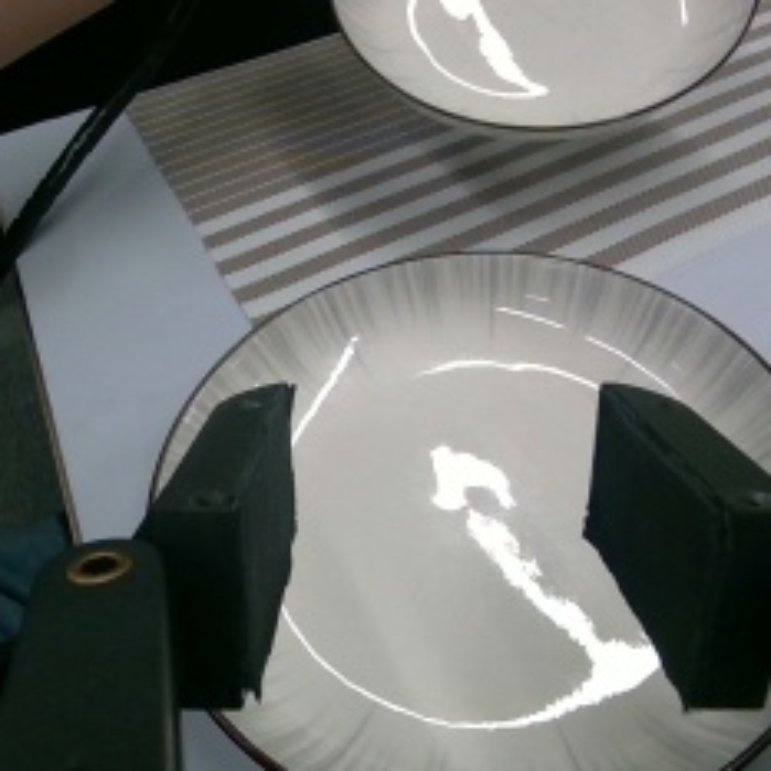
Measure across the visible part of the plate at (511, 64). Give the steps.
Real span ~ 15.6 cm
Edge pixels: (372, 67), (716, 67)
Span in the image = 716 - 372 = 344 px
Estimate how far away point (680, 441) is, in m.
0.083
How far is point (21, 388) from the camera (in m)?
1.221
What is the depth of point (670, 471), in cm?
8.0
